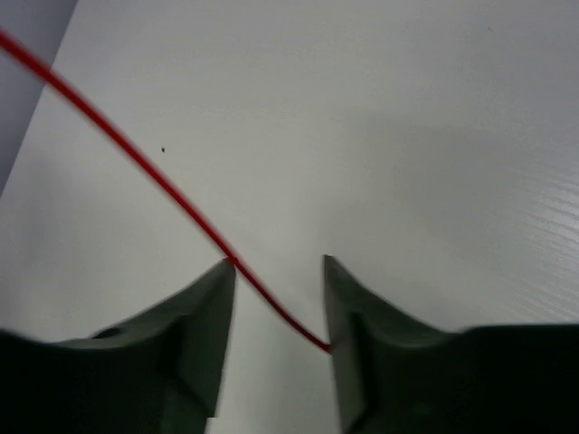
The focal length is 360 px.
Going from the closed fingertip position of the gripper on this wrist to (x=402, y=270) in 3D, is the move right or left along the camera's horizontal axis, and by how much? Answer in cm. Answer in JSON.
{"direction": "right", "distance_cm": 5.8}

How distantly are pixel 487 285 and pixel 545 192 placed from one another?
45 millimetres

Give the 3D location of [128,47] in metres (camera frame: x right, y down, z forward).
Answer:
(-0.177, -0.186, 0.383)

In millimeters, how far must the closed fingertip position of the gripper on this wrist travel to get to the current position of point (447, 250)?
77

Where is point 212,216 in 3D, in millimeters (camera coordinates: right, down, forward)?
(-56, -2, 255)

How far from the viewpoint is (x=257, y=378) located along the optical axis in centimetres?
20.7

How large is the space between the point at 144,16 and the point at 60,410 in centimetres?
43.2

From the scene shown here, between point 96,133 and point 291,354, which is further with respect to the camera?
point 96,133

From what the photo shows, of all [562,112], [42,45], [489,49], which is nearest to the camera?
[562,112]

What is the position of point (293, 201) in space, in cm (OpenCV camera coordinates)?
(0.1, -1.1, 21.7)

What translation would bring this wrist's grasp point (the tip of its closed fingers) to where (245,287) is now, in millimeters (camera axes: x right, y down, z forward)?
(-24, 23, 76)

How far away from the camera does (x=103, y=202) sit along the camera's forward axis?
346mm

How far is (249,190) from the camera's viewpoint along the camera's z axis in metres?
0.239

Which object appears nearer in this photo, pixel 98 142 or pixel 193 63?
pixel 193 63

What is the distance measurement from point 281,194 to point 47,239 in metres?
0.327

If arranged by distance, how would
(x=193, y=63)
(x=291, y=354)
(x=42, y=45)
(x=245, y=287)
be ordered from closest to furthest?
(x=291, y=354) → (x=245, y=287) → (x=193, y=63) → (x=42, y=45)

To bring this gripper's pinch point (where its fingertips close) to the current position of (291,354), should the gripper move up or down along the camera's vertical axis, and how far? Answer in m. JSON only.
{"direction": "down", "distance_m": 0.055}

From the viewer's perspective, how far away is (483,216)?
0.512ft

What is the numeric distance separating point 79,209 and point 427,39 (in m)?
0.358

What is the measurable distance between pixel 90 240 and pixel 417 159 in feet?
1.026

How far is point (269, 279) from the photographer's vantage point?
21.6cm

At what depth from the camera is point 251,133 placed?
0.250 m

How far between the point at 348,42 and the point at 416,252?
0.135 m

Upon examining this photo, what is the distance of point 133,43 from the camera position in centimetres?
37.8

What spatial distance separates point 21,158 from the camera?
0.499 metres

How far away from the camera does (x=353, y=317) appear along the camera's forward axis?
8.4cm

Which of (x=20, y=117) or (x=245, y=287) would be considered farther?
(x=20, y=117)
